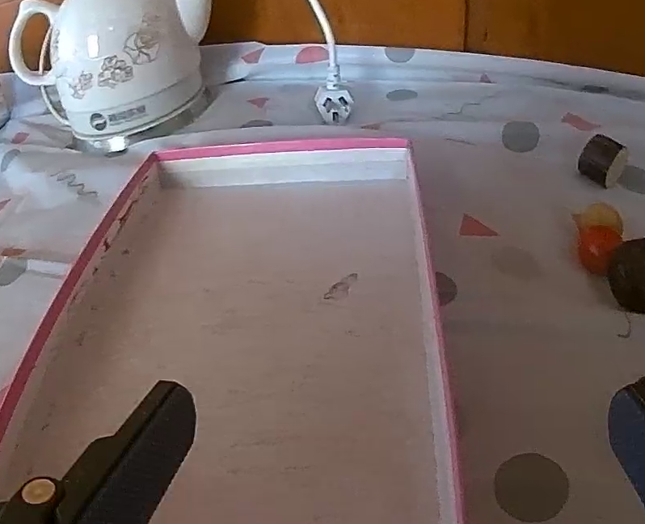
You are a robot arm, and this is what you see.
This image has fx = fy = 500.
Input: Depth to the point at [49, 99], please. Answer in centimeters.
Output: approximately 49.3 centimetres
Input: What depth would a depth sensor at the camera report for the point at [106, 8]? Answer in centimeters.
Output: approximately 36.2 centimetres
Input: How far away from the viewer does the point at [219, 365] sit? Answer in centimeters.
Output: approximately 22.9 centimetres
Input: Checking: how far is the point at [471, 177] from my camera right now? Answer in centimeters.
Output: approximately 33.7 centimetres
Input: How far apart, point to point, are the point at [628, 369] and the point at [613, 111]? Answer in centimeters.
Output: approximately 31.6 centimetres
